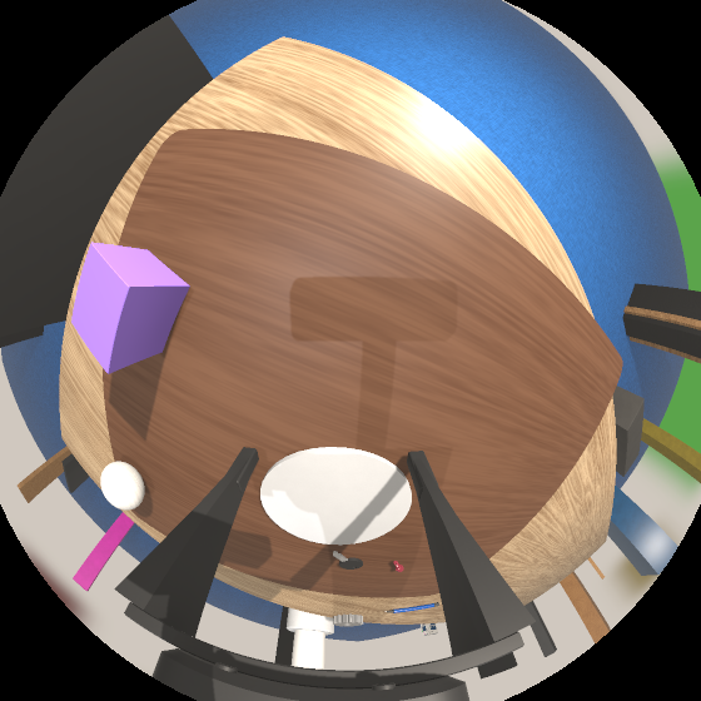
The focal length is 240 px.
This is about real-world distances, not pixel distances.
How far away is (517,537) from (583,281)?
128.1 centimetres

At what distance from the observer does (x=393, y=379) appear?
11.4cm

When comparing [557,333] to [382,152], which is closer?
[382,152]

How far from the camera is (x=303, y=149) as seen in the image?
0.283 ft

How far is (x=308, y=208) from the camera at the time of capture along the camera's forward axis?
94 millimetres

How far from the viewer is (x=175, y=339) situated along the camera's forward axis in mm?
106

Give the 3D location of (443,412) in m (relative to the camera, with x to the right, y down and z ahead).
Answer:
(0.050, 0.033, 0.119)

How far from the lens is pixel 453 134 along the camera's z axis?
0.086 metres

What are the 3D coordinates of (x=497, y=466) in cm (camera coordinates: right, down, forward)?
(10.4, 8.1, 13.1)

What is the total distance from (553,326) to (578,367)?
0.164ft

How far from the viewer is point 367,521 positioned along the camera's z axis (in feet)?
0.436

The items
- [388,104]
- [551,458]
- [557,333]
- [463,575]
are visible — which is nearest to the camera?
[463,575]

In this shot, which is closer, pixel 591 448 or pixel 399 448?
pixel 399 448

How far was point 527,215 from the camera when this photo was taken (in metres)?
0.097

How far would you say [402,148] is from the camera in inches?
3.52

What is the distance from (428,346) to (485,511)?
0.519 ft

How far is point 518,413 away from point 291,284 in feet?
0.502

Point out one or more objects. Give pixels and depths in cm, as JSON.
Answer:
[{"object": "gear", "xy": [348, 619], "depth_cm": 20.2}, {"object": "key", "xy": [348, 561], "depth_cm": 14.9}, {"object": "coaster", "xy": [336, 495], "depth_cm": 12.6}, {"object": "ball", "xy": [124, 485], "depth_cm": 10.1}, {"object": "pen", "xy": [413, 607], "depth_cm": 20.6}, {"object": "block", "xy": [125, 304], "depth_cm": 6.1}]
